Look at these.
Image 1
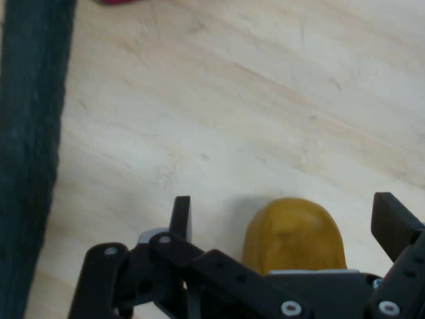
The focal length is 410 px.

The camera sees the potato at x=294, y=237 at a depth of 215mm.
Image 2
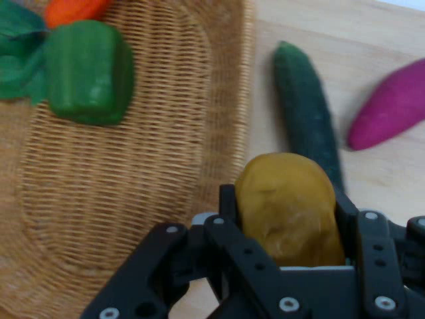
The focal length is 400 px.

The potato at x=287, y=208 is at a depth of 161mm.
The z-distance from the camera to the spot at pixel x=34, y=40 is 386mm.
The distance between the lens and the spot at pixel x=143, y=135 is 365mm.
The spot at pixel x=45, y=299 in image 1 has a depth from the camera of 232mm.
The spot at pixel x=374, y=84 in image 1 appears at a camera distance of 284mm.
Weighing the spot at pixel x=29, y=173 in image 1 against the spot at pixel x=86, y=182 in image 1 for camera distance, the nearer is the spot at pixel x=29, y=173 in image 1.
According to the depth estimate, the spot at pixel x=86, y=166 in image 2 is 368mm from the camera.
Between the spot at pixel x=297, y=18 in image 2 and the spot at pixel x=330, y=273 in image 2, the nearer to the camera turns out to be the spot at pixel x=330, y=273 in image 2.
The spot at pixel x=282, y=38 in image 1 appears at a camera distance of 284mm.
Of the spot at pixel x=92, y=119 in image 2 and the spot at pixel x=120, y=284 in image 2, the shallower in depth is the spot at pixel x=120, y=284 in image 2.
